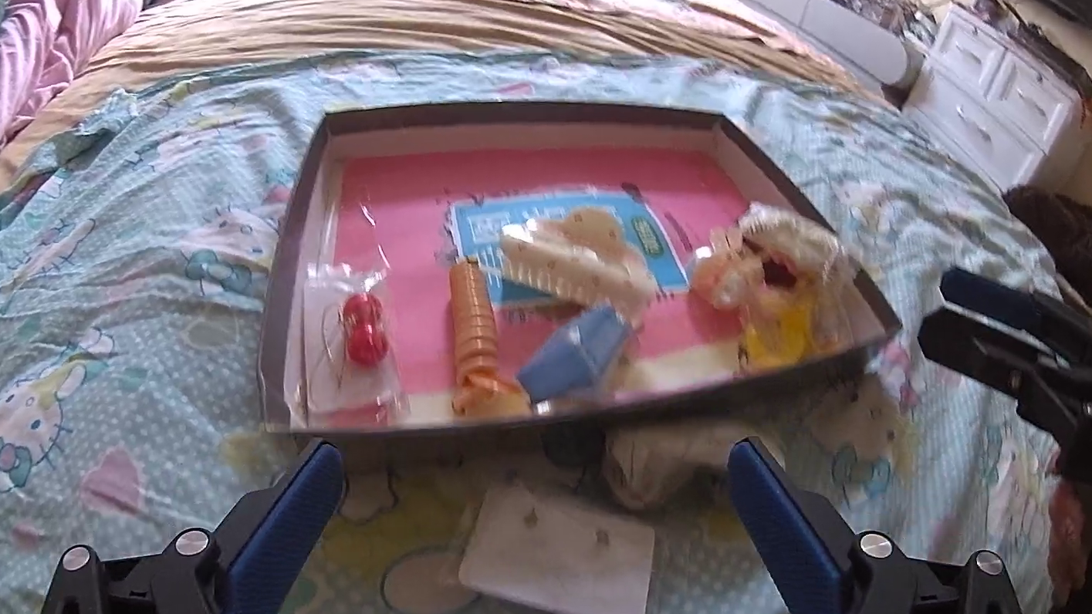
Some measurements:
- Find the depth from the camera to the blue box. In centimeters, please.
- 16.2cm
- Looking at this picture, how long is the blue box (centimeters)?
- 4.8cm
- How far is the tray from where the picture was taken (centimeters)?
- 19.1cm
